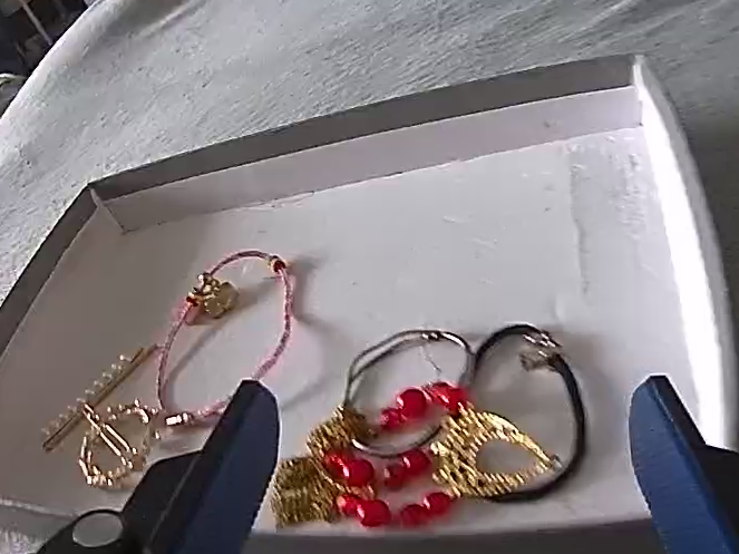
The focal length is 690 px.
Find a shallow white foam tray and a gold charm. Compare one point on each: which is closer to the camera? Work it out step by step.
Shallow white foam tray: at (545, 195), depth ≈ 26.6 cm
Gold charm: at (458, 467), depth ≈ 18.7 cm
Compare the depths: 18.7 < 26.6
Closer: gold charm
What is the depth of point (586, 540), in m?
0.135
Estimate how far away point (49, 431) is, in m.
0.246
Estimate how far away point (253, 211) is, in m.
0.324
